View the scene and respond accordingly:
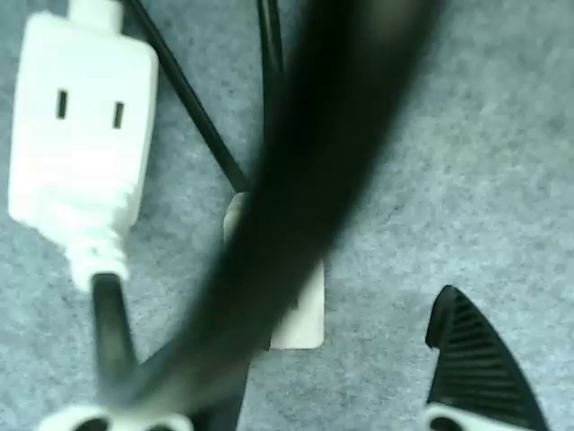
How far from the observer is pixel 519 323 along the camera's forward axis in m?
0.142

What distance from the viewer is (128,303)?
0.139 meters

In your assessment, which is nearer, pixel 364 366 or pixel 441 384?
pixel 441 384

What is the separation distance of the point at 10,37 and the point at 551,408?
22.0cm

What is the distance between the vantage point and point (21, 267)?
0.439ft

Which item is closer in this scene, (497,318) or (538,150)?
(538,150)

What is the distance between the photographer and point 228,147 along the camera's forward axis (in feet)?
0.379

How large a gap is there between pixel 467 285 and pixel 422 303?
1.6 cm

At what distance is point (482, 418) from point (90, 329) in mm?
129

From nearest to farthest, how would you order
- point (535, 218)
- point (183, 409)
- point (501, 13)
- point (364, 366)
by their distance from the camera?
point (183, 409)
point (501, 13)
point (535, 218)
point (364, 366)

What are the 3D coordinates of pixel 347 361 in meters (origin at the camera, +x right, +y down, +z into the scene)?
(0.019, 0.054, 0.150)

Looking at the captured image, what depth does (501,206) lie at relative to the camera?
12.3 centimetres

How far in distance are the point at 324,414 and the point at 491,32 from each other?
144 millimetres

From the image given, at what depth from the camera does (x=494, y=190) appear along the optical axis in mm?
121

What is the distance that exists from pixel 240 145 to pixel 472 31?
0.219ft

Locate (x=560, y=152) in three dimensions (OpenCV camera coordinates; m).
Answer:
(0.075, -0.018, 0.115)

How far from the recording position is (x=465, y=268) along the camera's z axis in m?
0.132

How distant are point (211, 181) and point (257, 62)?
0.120 feet

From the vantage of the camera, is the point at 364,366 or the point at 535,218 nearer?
the point at 535,218

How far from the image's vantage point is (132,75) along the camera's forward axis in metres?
0.105

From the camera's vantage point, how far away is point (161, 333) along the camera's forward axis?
145 millimetres

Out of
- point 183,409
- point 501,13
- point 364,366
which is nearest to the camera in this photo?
point 183,409

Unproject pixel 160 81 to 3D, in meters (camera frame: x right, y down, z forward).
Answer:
(-0.037, -0.036, 0.109)
